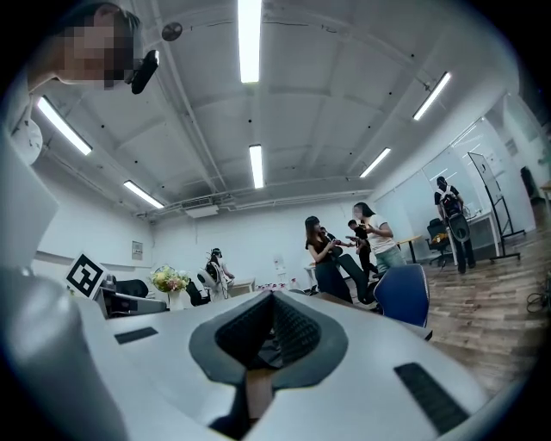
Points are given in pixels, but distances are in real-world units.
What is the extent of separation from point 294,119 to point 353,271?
294.1 cm

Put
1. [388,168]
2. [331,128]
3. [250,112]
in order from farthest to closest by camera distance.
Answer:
[388,168] > [331,128] > [250,112]

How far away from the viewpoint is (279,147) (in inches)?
115.33

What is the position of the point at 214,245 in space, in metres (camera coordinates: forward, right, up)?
(3.591, -1.773, -0.586)

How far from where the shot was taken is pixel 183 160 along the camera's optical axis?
230.7 centimetres

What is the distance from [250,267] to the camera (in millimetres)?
3461

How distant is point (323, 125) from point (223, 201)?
316.7cm

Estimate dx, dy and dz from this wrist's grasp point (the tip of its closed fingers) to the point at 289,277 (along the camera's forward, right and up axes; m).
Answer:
(3.308, 0.400, -1.393)

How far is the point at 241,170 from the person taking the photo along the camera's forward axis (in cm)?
319.9

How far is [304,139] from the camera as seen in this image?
109.81 inches

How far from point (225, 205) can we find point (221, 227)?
2.445 ft

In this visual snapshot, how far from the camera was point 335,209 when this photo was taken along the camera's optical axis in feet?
13.567

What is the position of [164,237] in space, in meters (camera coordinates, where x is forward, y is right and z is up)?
(3.522, -3.673, -0.403)

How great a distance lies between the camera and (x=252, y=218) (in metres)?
3.890

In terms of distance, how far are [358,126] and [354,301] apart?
3.974 meters

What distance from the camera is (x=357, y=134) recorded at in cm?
273.5

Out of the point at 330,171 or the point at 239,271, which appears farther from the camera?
the point at 330,171

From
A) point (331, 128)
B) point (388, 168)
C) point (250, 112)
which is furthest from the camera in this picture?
point (388, 168)

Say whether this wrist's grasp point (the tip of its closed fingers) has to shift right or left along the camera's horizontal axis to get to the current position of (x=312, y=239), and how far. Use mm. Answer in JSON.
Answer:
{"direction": "right", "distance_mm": 494}

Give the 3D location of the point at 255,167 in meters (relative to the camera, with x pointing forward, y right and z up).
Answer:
(2.254, -0.368, 1.055)

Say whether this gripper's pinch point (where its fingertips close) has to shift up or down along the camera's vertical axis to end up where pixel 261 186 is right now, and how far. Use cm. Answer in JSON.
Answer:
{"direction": "up", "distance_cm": 92.4}

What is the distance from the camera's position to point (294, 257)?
3592mm

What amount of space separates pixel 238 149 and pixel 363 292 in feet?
11.184

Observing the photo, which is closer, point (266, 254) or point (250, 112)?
point (250, 112)

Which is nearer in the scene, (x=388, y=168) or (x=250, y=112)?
(x=250, y=112)

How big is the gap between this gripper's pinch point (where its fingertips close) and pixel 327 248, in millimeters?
1605

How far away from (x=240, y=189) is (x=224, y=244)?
164.4 centimetres
